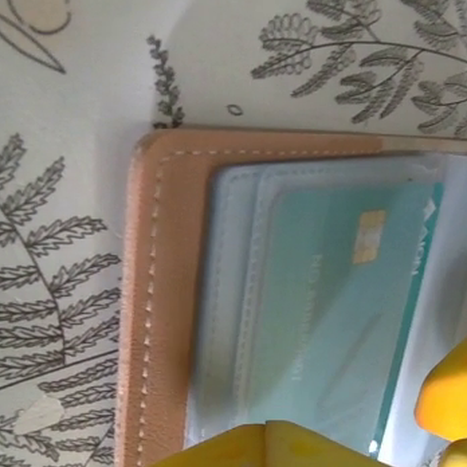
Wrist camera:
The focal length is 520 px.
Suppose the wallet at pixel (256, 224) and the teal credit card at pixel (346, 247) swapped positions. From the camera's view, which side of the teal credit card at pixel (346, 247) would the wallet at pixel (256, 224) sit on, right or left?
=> right
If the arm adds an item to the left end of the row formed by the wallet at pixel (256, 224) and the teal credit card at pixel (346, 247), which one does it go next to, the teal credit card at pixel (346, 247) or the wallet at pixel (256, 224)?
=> the wallet
